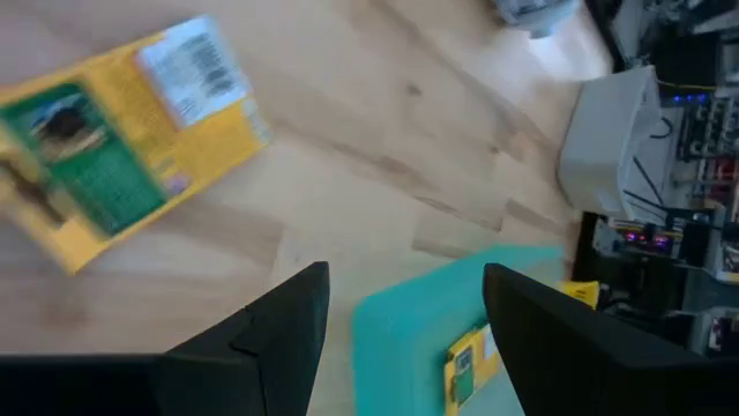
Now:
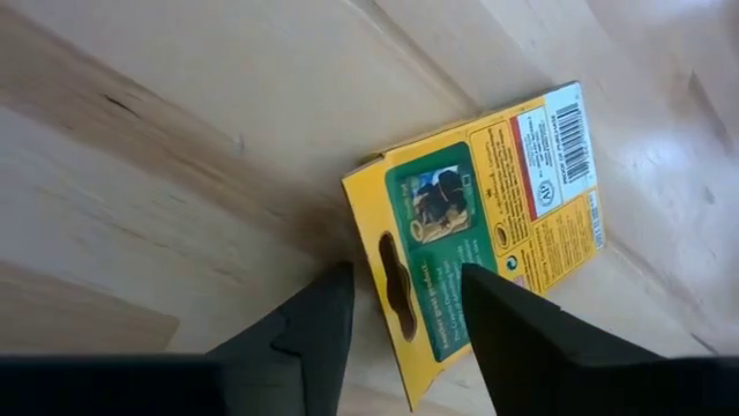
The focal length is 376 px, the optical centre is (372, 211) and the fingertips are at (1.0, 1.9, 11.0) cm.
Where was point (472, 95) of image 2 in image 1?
[88, 27]
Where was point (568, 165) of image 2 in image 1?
[210, 84]
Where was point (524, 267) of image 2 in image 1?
[178, 167]
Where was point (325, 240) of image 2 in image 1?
out of view
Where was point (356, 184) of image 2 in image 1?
out of view
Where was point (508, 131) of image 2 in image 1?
[126, 64]
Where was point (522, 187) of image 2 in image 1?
[158, 107]
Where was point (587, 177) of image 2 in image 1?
[235, 90]
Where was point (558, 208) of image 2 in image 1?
[205, 118]
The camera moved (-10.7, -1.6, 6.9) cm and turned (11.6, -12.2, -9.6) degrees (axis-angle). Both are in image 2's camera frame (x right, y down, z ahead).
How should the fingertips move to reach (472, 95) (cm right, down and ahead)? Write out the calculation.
Match in image 1: (88, 27)
Lens distortion: small
With the camera's turn undone = (88, 27) rotated by (-11.6, 12.2, 9.6) degrees = (234, 98)
Parallax in x = 234 − 472 = -238 px
Pixels from centre = 234 − 372 = -138 px
Depth = (focal length × move right − pixels from centre × move ahead) / parallax = (376 × (-10.7) − (-138) × 6.9) / (-238) = (-4023.2 − (-952.2)) / (-238) = -3071 / (-238) = 12.9 cm
Right of the camera = (x − centre x) × depth / focal length = (472 − 372) × 12.9 / 376 = 3.4 cm
Down from the camera = (y − centre y) × depth / focal length = (95 − 211) × 12.9 / 376 = -4.0 cm
Offset = (right, down, depth) − fingertips = (3.4, -4.0, 12.9) − (1.0, 1.9, 11.0) = (2.4, -5.9, 1.9) cm
Between the fingers? no
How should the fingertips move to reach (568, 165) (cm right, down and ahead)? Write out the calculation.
Match in image 1: (210, 84)
Lens distortion: small
With the camera's turn undone = (210, 84) rotated by (-11.6, 12.2, 9.6) degrees = (318, 153)
Parallax in x = 318 − 568 = -250 px
Pixels from centre = 318 − 372 = -54 px
Depth = (focal length × move right − pixels from centre × move ahead) / parallax = (376 × (-10.7) − (-54) × 6.9) / (-250) = (-4023.2 − (-372.6)) / (-250) = -3650.6 / (-250) = 14.6 cm
Right of the camera = (x − centre x) × depth / focal length = (568 − 372) × 14.6 / 376 = 7.6 cm
Down from the camera = (y − centre y) × depth / focal length = (165 − 211) × 14.6 / 376 = -1.8 cm
Offset = (right, down, depth) − fingertips = (7.6, -1.8, 14.6) − (1.0, 1.9, 11.0) = (6.6, -3.7, 3.6) cm
Between the fingers? no
